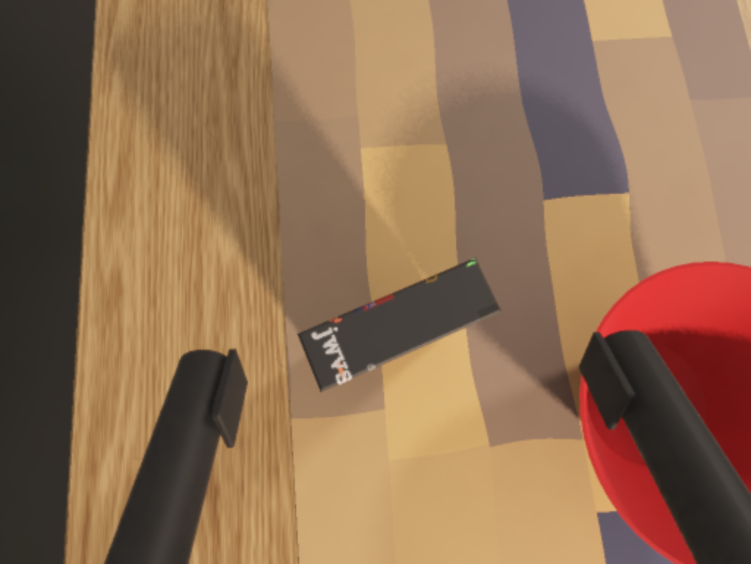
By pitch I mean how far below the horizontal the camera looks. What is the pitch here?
79°
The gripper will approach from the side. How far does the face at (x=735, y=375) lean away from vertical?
29°
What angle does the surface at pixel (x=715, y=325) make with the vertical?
29°
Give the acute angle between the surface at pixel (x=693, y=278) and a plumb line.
27°
